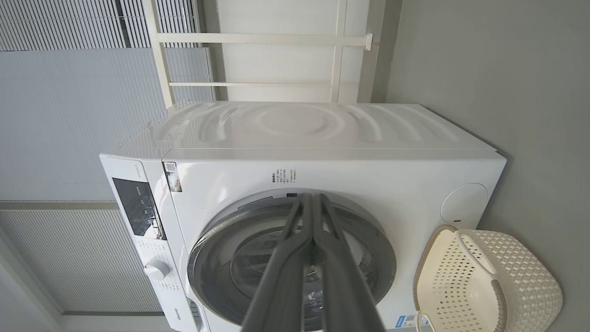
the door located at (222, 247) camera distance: 525 mm
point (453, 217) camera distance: 530 mm
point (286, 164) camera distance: 463 mm
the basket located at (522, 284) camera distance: 369 mm
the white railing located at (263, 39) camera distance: 997 mm
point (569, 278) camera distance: 368 mm
